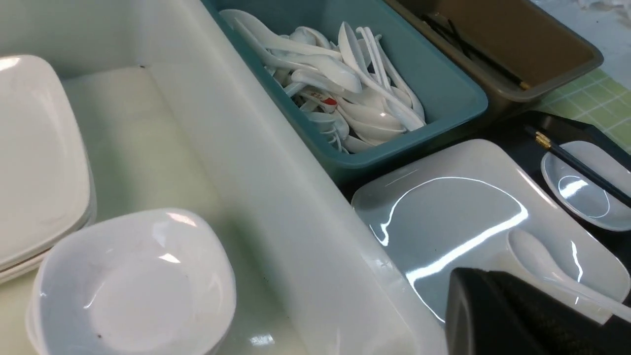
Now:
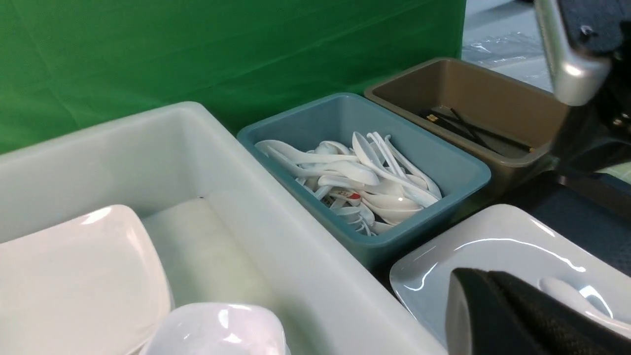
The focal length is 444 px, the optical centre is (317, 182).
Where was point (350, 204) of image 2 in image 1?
[322, 109]
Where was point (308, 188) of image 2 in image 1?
[278, 82]
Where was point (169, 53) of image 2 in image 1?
out of view
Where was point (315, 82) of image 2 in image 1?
out of view
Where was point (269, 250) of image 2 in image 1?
[222, 149]
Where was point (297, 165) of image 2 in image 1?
[267, 50]
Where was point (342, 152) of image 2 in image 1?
[322, 44]
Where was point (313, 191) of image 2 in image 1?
[283, 86]
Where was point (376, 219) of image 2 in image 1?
[350, 132]
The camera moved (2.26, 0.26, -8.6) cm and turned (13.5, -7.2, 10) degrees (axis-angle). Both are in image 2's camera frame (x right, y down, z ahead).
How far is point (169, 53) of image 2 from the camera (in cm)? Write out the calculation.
Same point in image 1: out of view, so can't triangulate
Estimated depth ~ 58.1 cm
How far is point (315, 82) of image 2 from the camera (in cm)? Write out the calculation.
Same point in image 1: out of view, so can't triangulate
Estimated depth ~ 73.6 cm
